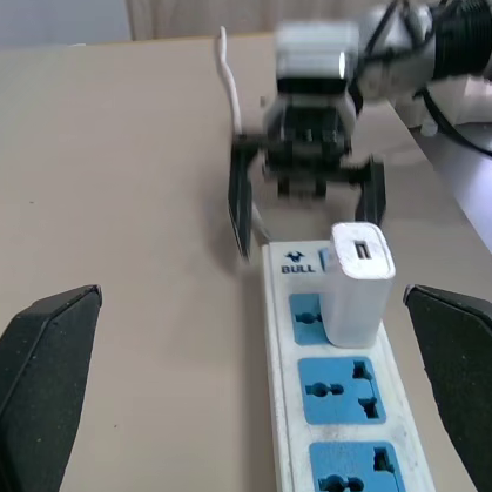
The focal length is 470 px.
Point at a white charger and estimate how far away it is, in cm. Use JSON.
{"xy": [361, 270], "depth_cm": 19.4}
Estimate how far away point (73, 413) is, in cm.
8.4
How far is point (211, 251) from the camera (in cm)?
31.3
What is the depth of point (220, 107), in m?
0.473
